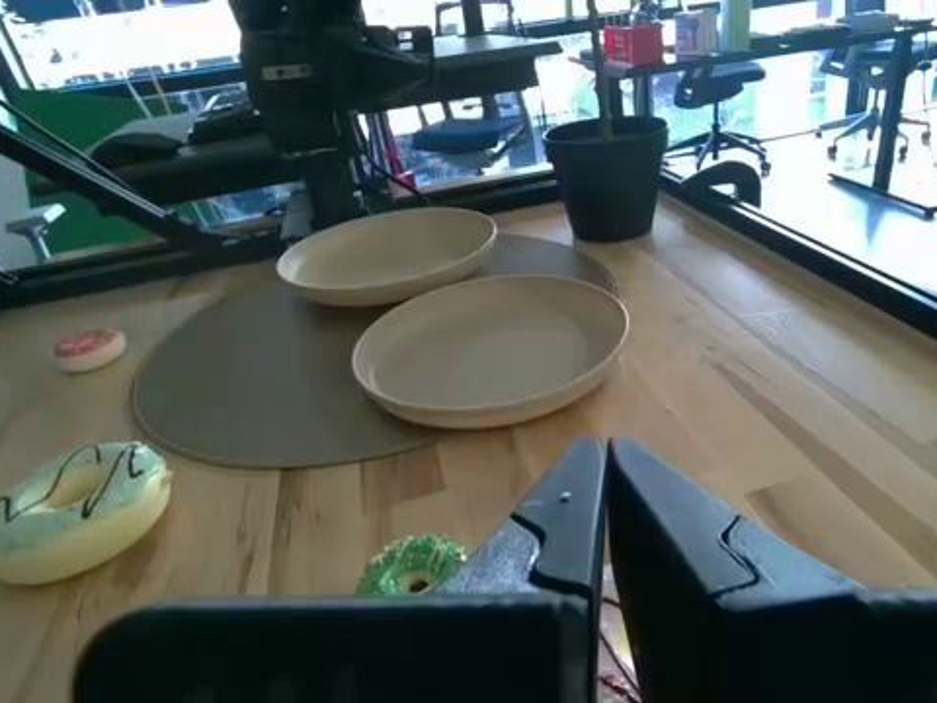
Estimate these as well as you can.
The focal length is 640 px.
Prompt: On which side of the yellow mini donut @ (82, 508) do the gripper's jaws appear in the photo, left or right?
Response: right

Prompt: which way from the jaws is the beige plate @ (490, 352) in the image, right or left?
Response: left

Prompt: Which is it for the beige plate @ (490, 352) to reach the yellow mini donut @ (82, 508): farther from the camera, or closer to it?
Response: closer

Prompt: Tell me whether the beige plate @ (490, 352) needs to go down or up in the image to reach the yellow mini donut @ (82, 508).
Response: down

